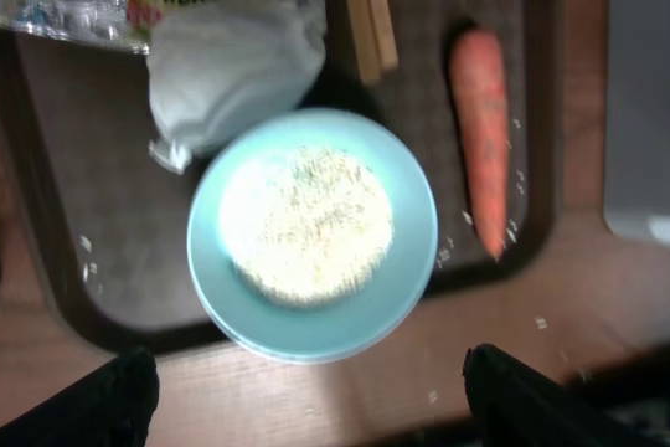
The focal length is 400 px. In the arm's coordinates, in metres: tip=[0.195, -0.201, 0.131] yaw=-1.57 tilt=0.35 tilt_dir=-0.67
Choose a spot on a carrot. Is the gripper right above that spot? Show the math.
Carrot: at (477, 76)
Spot straight below the gripper: (253, 243)
Gap right in the image ~ 0.117 m
Gap up in the image ~ 0.090 m
Image right, in the arm's axes = (cos(yaw), sin(yaw)) = (cos(-1.57), sin(-1.57)) = (0.001, -1.000)
Image up, in the arm's axes = (-sin(yaw), cos(yaw)) = (1.000, 0.001)
Move = gap right * image right + gap up * image up = 0.117 * (0.001, -1.000) + 0.090 * (1.000, 0.001) = (0.090, -0.117) m
Target = tip + move = (0.195, -0.201) + (0.090, -0.117) = (0.285, -0.318) m
Distance to move = sqrt(0.090**2 + (-0.117)**2) = 0.148 m
Lined up (within 0.02 m)? 0.148 >= 0.02, so no
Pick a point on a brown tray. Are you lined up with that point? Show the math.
Brown tray: at (104, 200)
Spot straight below the gripper: (253, 243)
Gap right in the image ~ -0.076 m
Gap up in the image ~ 0.023 m
Image right, in the arm's axes = (cos(yaw), sin(yaw)) = (cos(-1.57), sin(-1.57)) = (0.001, -1.000)
Image up, in the arm's axes = (-sin(yaw), cos(yaw)) = (1.000, 0.001)
Move = gap right * image right + gap up * image up = -0.076 * (0.001, -1.000) + 0.023 * (1.000, 0.001) = (0.023, 0.076) m
Target = tip + move = (0.195, -0.201) + (0.023, 0.076) = (0.218, -0.125) m
Distance to move = sqrt(0.023**2 + 0.076**2) = 0.079 m
Lined up (within 0.02 m)? 0.079 >= 0.02, so no
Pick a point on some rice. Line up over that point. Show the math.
Rice: at (320, 237)
Spot straight below the gripper: (253, 243)
Gap right in the image ~ 0.036 m
Gap up in the image ~ 0.003 m
Image right, in the arm's axes = (cos(yaw), sin(yaw)) = (cos(-1.57), sin(-1.57)) = (0.001, -1.000)
Image up, in the arm's axes = (-sin(yaw), cos(yaw)) = (1.000, 0.001)
Move = gap right * image right + gap up * image up = 0.036 * (0.001, -1.000) + 0.003 * (1.000, 0.001) = (0.003, -0.036) m
Target = tip + move = (0.195, -0.201) + (0.003, -0.036) = (0.198, -0.237) m
Distance to move = sqrt(0.003**2 + (-0.036)**2) = 0.036 m
Lined up before moving (within 0.02 m)? 0.036 >= 0.02, so no
